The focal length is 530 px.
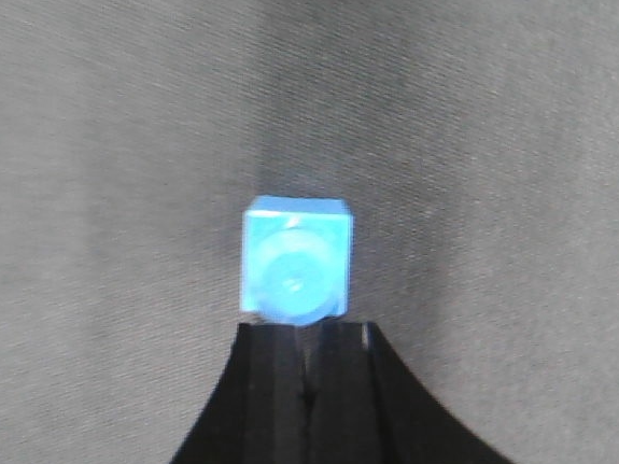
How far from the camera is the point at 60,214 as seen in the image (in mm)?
190

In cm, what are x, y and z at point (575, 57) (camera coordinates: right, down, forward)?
(9.0, -5.9, 18.1)

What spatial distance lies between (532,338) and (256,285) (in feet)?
0.369

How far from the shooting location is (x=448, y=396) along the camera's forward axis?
0.675 feet

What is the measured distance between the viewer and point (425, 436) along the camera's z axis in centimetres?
7.6

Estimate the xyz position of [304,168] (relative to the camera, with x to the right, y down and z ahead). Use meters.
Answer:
(-0.002, -0.023, 0.188)

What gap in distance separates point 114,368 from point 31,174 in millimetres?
77

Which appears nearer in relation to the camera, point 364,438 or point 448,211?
point 364,438

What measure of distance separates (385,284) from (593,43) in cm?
10.8

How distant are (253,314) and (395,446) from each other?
12.4 cm

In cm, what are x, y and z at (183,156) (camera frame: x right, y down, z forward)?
(-4.4, -2.7, 18.7)

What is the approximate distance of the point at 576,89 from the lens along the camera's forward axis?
0.183m

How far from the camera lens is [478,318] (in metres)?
0.200

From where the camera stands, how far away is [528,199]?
0.190 meters

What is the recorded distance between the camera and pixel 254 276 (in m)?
0.152

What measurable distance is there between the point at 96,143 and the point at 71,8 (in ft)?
0.146

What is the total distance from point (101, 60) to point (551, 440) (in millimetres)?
216

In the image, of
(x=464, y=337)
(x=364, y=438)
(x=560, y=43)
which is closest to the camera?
(x=364, y=438)

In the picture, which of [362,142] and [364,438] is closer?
[364,438]

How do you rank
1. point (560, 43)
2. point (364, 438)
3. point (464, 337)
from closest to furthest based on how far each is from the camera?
point (364, 438) < point (560, 43) < point (464, 337)

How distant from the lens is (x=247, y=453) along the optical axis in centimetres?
7.5

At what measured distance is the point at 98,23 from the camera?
0.578 ft

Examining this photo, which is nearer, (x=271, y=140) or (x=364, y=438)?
(x=364, y=438)
